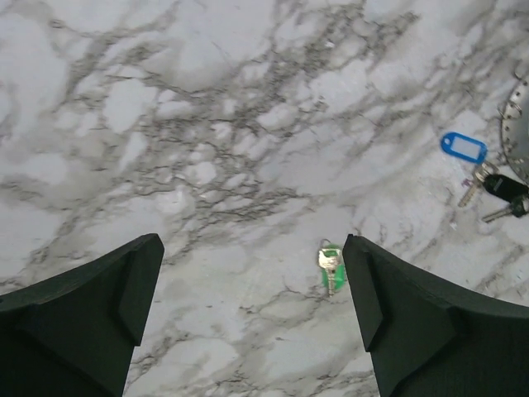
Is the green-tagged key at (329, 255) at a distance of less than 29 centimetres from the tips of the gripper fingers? yes
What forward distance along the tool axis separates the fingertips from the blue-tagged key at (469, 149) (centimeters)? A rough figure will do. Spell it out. seventeen centimetres
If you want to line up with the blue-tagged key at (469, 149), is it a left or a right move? right
